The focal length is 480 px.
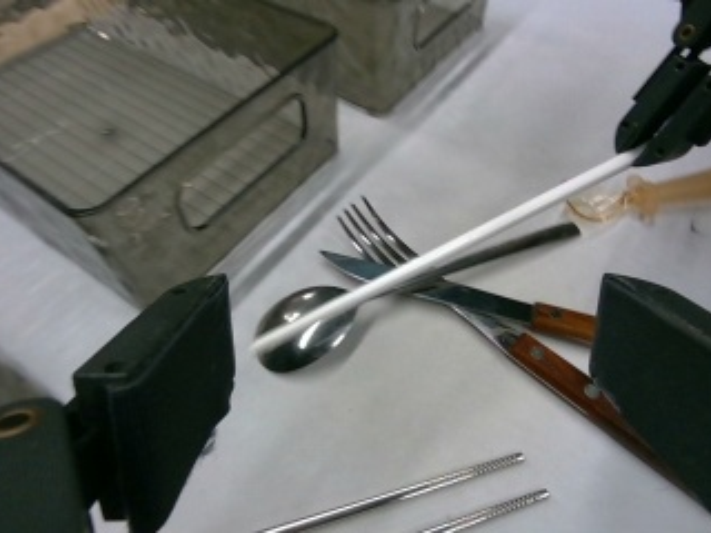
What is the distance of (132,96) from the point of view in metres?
0.331

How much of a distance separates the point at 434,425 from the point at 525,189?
151 millimetres

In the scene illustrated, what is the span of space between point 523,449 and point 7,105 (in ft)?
1.228

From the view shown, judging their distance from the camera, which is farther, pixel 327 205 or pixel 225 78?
pixel 225 78

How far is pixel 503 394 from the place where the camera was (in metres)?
0.209

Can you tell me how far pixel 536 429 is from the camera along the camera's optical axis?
0.199m

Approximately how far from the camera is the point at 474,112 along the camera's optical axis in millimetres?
321

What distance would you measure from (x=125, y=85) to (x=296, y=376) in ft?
0.824

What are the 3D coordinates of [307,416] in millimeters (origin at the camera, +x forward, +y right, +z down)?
(206, -20, 64)

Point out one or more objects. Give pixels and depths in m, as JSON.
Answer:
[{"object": "long white plastic chopstick", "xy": [438, 254], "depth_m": 0.208}]

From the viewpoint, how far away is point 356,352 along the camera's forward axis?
0.222 metres

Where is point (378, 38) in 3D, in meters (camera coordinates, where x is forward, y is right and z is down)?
(0.277, 0.014, -0.131)

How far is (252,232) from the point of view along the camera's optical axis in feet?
0.865

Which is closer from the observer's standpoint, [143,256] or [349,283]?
[143,256]

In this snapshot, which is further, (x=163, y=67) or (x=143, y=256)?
(x=163, y=67)

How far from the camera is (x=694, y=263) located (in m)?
0.247

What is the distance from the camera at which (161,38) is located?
34.3 cm

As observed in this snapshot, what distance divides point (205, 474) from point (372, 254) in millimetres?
125
